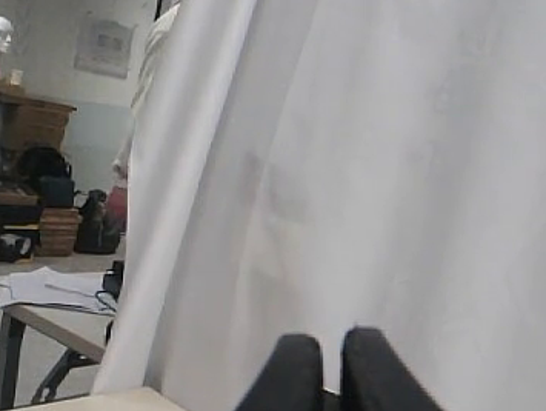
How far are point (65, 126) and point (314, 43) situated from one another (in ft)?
12.89

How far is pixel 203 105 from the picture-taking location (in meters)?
0.97

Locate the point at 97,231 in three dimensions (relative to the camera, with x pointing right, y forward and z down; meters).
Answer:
(-1.058, 4.635, 0.159)

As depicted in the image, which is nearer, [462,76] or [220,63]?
[462,76]

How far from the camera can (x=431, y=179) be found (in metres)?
0.79

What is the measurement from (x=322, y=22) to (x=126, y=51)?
4126mm

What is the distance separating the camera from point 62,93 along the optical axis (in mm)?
4602

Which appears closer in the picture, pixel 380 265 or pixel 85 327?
pixel 380 265

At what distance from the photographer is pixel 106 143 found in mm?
4851

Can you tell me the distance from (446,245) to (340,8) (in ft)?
0.99

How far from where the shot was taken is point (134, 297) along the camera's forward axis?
1020 mm

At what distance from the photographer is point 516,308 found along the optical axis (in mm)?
727

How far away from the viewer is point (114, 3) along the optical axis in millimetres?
4713

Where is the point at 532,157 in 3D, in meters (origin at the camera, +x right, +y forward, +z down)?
(0.252, 0.728, -0.046)

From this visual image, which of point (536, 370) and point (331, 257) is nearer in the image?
point (536, 370)

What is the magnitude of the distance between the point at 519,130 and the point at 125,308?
56.8 centimetres

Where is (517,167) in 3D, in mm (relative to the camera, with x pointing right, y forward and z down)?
(240, 736, -38)

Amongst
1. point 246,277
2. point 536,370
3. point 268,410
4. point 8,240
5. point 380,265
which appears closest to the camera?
point 268,410

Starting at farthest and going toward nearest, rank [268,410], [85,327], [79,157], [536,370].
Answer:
1. [79,157]
2. [85,327]
3. [536,370]
4. [268,410]

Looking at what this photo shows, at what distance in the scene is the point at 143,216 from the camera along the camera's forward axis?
102.5 cm

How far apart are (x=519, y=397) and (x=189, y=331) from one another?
45.4 cm

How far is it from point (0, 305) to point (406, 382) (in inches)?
52.91

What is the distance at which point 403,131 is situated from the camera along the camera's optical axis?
818mm
